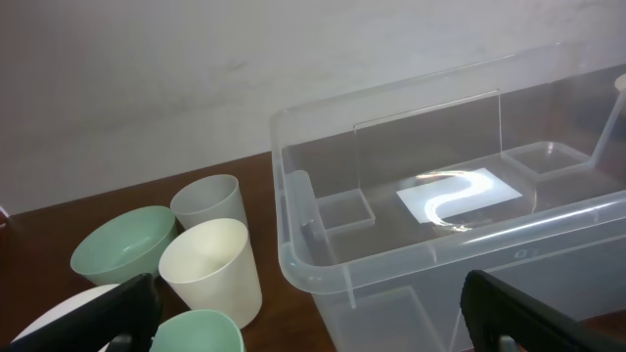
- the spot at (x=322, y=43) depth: 55.4 centimeters.
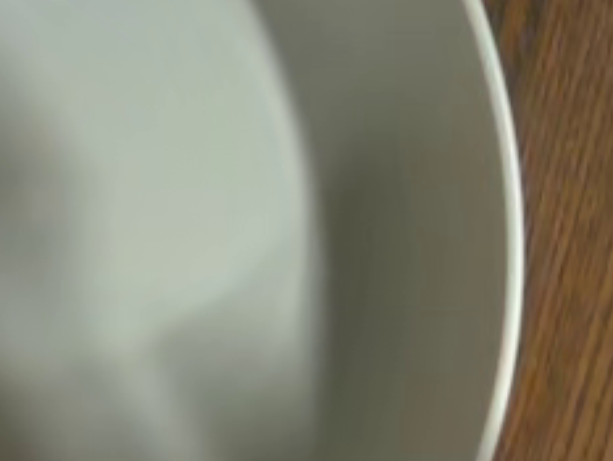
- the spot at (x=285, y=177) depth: 16.9 centimeters.
